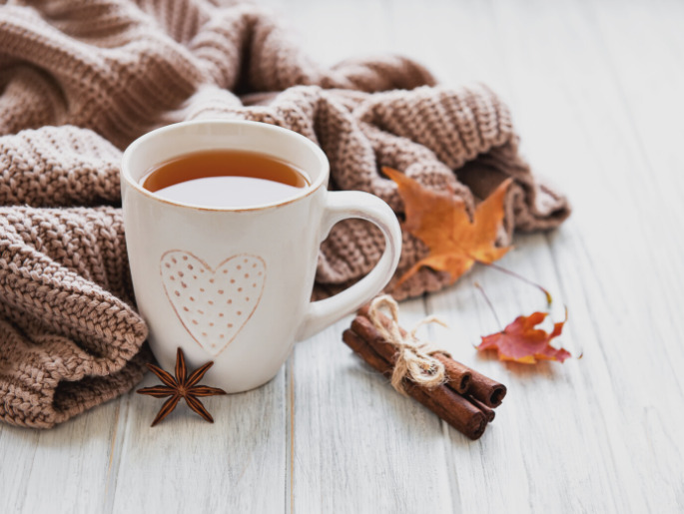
Estimate depth: the twine bow seen at (x=408, y=347). Use a full sentence. Relative to the camera, the twine bow seen at (x=408, y=347) sits at a depth of 549 millimetres.
how far apart the white ceramic cup rim seen at (x=257, y=126) and the cinnamon stick bundle seen at (x=442, y=398)
Use a full sentence. The 3D distance between the white ceramic cup rim seen at (x=257, y=126) and the cinnamon stick bundle seen at (x=442, y=398) comes to 139 millimetres.
What distance is there between the twine bow seen at (x=408, y=347) and the spot at (x=545, y=194)? Use a full sentence. The distance from the twine bow seen at (x=408, y=347) to the spot at (x=545, y=194) is 151 millimetres.
Give the depth of the star anise seen at (x=181, y=388) relative to the camera. Use a full sentence. The depth of the star anise seen at (x=181, y=388) is 528 millimetres.
Camera distance of the white ceramic cup rim seen at (x=257, y=126)? Use a full sentence. The camera is separated from the white ceramic cup rim seen at (x=257, y=126) by 529 millimetres.
What's the camera depth reading for the white mug seen at (x=239, y=256)? Use a full sentence. In this image, the depth of the white mug seen at (x=239, y=256) is roughly 491 millimetres.
How far does the camera sit from the cinnamon stick bundle seen at (x=442, y=398)? Use a full sentence. The cinnamon stick bundle seen at (x=442, y=398) lies at roughly 532 millimetres from the camera.
How far does the spot at (x=545, y=194) lie from the point of view of this shot? Use a full sentence. The spot at (x=545, y=194) sits 657 millimetres from the camera.
